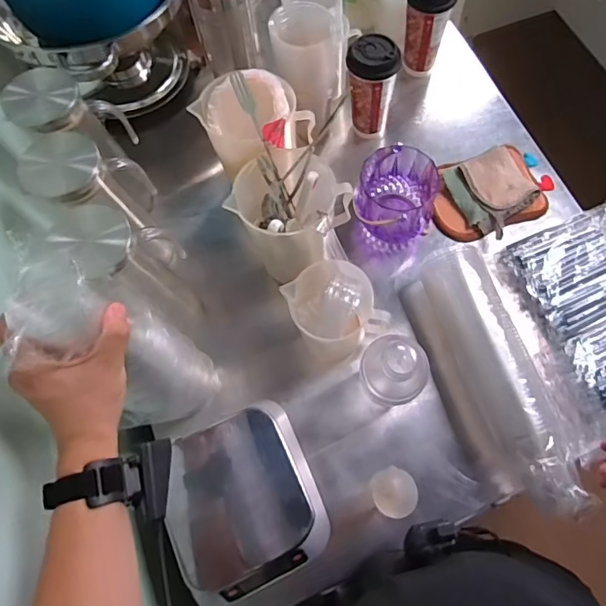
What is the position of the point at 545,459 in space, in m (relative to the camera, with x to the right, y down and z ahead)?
(0.314, 0.200, 0.589)

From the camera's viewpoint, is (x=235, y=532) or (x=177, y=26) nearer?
(x=235, y=532)

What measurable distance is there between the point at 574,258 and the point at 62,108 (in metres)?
0.76

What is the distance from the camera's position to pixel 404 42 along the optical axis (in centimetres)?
88.3

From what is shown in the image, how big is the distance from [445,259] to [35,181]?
539 millimetres

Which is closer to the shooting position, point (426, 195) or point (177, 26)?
point (426, 195)

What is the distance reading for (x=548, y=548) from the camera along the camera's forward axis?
111.5 centimetres

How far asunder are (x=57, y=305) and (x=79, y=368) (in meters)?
0.06

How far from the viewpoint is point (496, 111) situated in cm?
87.2

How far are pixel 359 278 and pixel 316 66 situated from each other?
14.25 inches

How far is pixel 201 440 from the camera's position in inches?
31.37

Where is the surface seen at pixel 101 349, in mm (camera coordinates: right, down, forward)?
(-169, 38, 432)

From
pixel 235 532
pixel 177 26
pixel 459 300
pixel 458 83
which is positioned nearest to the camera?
pixel 459 300

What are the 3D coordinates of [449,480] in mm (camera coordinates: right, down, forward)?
(212, 251, 672)

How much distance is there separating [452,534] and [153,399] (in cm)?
37.0

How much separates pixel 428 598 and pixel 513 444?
29.0 centimetres

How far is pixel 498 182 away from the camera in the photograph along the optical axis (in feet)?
2.55

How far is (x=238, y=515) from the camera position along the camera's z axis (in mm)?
770

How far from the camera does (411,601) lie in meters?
0.41

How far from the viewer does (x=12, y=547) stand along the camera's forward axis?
1.454 feet

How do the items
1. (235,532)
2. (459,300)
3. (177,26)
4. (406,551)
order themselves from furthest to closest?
(177,26), (235,532), (459,300), (406,551)

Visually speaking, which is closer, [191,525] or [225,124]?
[225,124]

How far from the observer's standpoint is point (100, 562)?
38.9 cm
